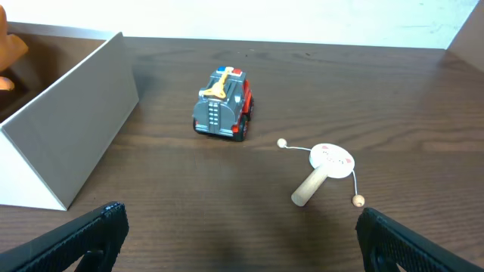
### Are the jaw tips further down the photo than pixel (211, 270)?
No.

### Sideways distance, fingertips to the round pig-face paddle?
Right by 10 centimeters.

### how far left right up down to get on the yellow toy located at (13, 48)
Left by 25 centimeters / up by 5 centimeters.

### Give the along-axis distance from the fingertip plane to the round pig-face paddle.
Approximately 16 centimeters.

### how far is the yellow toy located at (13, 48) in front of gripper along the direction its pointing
Approximately 21 centimeters.

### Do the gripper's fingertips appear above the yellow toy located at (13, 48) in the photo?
No.

